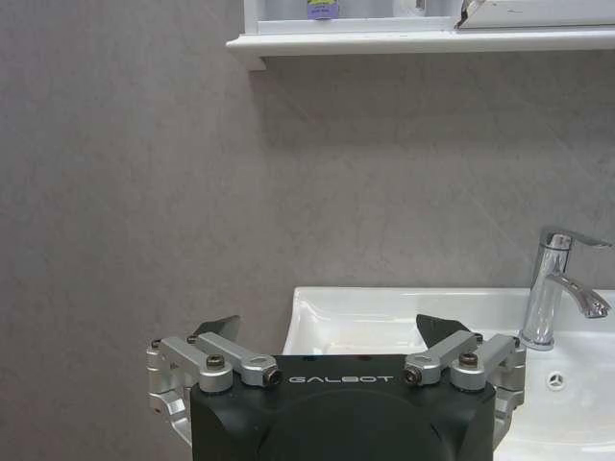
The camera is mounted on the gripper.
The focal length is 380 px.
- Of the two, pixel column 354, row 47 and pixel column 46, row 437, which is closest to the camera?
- The closer one is pixel column 354, row 47.
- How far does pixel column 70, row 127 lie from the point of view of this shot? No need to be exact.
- The depth is 634 mm.
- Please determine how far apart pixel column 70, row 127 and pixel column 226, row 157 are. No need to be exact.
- Approximately 271 mm.
